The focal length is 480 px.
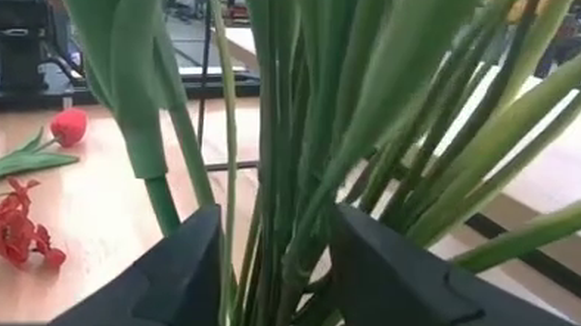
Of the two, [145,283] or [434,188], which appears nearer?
[145,283]

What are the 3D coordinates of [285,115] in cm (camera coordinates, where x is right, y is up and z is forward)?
(-0.1, 1.1, 11.4)

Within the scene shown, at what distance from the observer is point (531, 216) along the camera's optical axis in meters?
0.176

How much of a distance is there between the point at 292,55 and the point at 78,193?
14.53 inches

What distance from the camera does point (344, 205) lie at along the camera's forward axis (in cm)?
10.4

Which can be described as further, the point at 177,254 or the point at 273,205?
the point at 273,205

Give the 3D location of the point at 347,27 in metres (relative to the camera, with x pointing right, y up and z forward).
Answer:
(0.012, 0.029, 0.102)

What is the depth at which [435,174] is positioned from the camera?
0.118 meters

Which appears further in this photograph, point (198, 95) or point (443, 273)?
point (198, 95)

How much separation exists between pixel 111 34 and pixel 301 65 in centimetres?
4.2

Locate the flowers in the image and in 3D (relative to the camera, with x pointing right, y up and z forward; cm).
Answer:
(341, 105), at (1.1, 1.3, 10.7)

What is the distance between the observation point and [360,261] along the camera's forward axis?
91mm

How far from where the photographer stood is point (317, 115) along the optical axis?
10.9 centimetres

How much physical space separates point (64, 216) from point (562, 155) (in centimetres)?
35.1

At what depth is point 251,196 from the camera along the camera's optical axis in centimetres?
45.9

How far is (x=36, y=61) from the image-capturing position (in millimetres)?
573

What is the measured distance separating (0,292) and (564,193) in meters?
0.315

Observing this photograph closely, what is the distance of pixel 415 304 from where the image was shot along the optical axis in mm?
71
